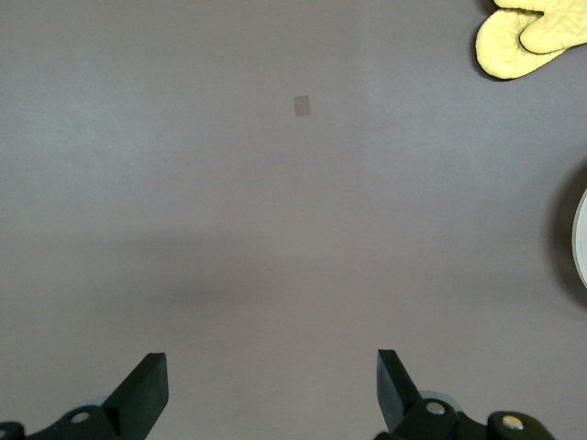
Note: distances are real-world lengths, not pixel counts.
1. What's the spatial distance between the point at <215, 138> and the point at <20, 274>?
~41.5 centimetres
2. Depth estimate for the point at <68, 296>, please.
~61.1 centimetres
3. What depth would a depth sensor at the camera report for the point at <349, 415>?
~62.1 centimetres
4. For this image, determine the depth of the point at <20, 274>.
~60.8 centimetres
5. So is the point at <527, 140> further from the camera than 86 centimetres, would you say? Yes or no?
No
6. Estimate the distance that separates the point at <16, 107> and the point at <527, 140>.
~80.7 centimetres
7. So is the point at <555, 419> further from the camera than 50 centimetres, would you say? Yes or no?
Yes
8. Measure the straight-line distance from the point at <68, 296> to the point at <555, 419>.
~86.4 centimetres
